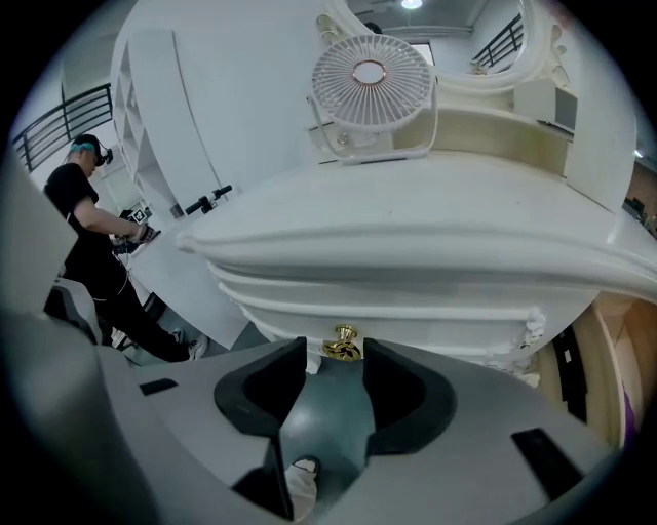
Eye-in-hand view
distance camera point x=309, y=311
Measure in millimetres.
118 millimetres
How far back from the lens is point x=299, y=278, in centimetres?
10.8 centimetres
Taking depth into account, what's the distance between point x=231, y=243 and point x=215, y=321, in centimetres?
98.2 centimetres
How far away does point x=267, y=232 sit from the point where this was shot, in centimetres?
7.5 centimetres
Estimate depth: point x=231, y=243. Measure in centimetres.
8.5 centimetres
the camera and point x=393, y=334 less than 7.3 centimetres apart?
No
